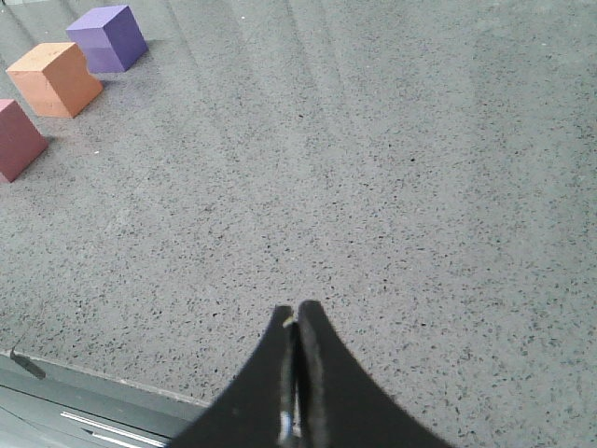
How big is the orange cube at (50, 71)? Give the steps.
Physical span ≈ 8.7 cm
Endpoints: (33, 48), (80, 111)
Span in pixels = √((80 − 33)² + (111 − 48)²) = 79 px
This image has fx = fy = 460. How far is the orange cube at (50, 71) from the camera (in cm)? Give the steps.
Depth = focal length × physical span ÷ span in pixels = 460 × 8.7 ÷ 79 = 50.7 cm
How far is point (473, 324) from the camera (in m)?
0.259
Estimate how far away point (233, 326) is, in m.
0.293
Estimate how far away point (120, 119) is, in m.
0.511
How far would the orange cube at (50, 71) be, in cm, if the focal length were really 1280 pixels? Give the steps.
Depth = focal length × physical span ÷ span in pixels = 1280 × 8.7 ÷ 79 = 141.0 cm
